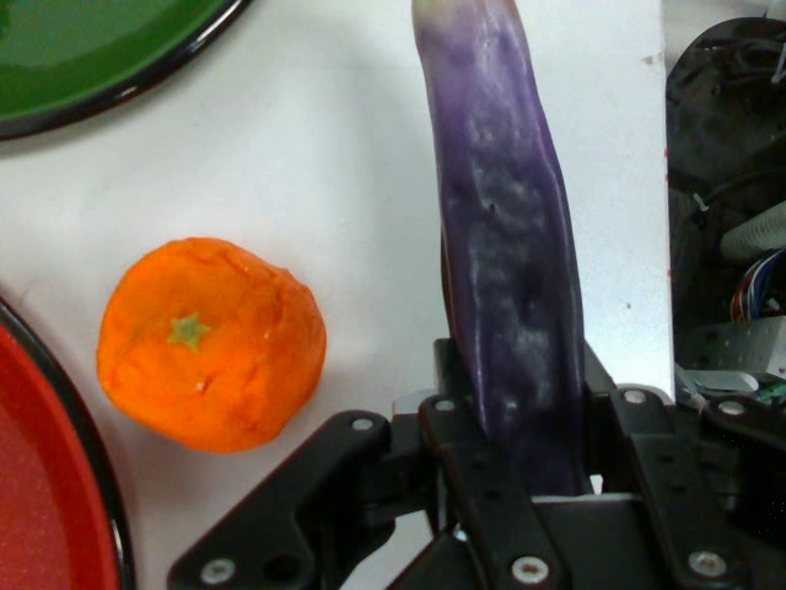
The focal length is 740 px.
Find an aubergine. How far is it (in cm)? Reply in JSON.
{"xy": [504, 282], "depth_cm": 16.1}
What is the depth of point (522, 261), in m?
0.162
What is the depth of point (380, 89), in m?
0.246
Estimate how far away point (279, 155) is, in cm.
24.4
